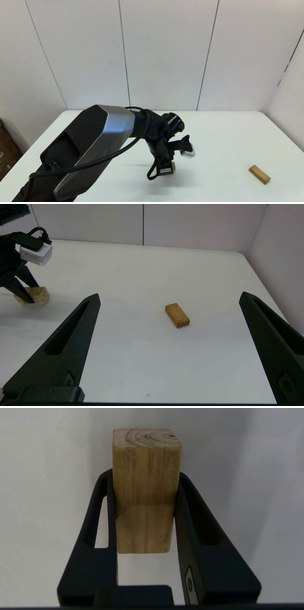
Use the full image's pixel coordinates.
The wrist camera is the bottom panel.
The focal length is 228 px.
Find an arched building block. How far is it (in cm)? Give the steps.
Location: (146, 490)
Endpoints: (114, 491), (176, 491)
Span in pixels = 176 - 114 = 62 px
Actual span: about 2.8 cm
Depth = focal length * actual span / span in pixels = 228 * 2.8 / 62 = 10.3 cm
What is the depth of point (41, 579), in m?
0.180
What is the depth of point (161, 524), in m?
0.111
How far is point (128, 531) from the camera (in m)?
0.112
